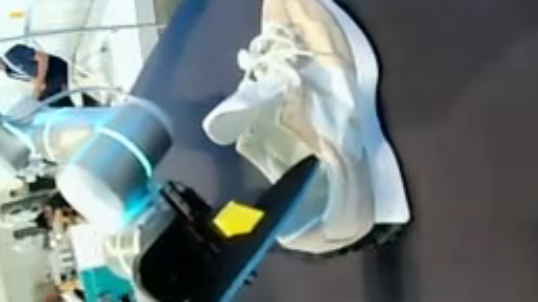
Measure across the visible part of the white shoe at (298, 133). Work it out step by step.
Actual size ~ 14.2 cm
Endpoints: (254, 163), (376, 81)
Apparent size = sqrt((376 - 254)**2 + (163 - 81)**2) = 147 px
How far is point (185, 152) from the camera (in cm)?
84.5
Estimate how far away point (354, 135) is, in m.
0.394
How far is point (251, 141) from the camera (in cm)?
42.0
